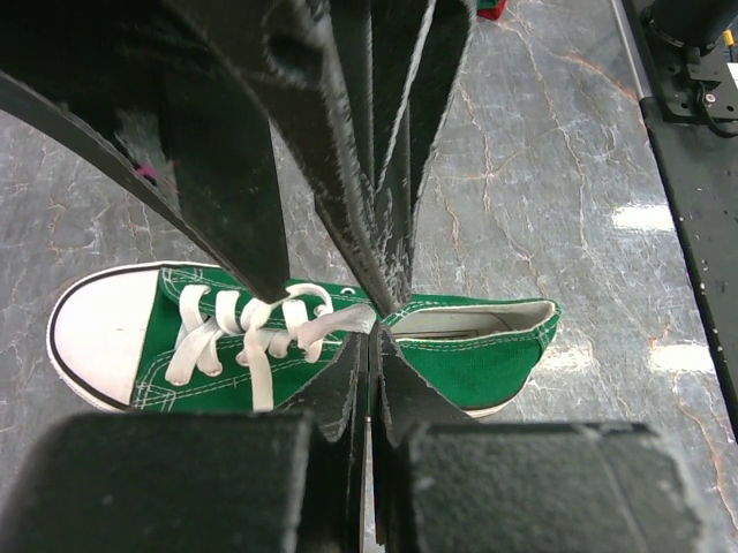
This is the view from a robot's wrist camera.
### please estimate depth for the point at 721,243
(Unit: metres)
0.325m

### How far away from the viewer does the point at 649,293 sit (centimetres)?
30.6cm

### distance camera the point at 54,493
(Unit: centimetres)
3.0cm

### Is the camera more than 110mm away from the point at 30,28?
No

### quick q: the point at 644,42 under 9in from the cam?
No

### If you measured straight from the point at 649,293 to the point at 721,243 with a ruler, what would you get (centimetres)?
7.6cm

